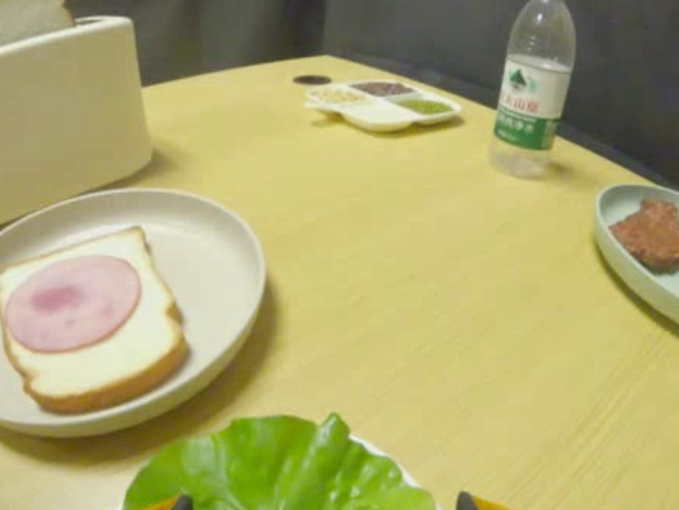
What distance is there between the plate seen at x=216, y=265 and the toaster seen at x=16, y=127 (inches)? Round it. Answer in a sentence.
Answer:
Going straight from the plate seen at x=216, y=265 to the toaster seen at x=16, y=127 covers 8 inches.
In this image, is the bread seen at x=114, y=367 over 18 inches away from the camera? Return a boolean.
Answer:
false
What's farther from the viewpoint: the small condiment tray seen at x=385, y=105 or the toaster seen at x=16, y=127? Answer in a sentence.
Answer:
Seen from the camera, of the small condiment tray seen at x=385, y=105 and the toaster seen at x=16, y=127 the further one is the small condiment tray.
Which is farther away in this picture, the plate seen at x=216, y=265 or the bottle seen at x=535, y=80? Answer in a sentence.
Answer:
Given the plate seen at x=216, y=265 and the bottle seen at x=535, y=80, the farther one from the lens is the bottle.
